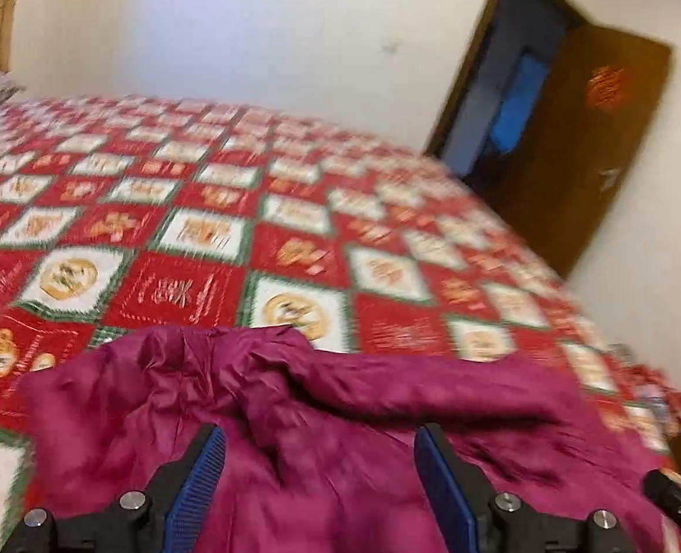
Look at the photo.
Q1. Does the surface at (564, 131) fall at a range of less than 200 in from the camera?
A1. yes

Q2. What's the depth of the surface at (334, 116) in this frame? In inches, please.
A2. 69.7 in

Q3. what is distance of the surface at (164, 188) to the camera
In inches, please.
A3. 14.7 in

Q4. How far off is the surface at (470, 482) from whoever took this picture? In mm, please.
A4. 75 mm

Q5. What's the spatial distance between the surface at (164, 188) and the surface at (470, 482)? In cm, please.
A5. 41.0 cm

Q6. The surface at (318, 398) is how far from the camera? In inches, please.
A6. 7.2 in

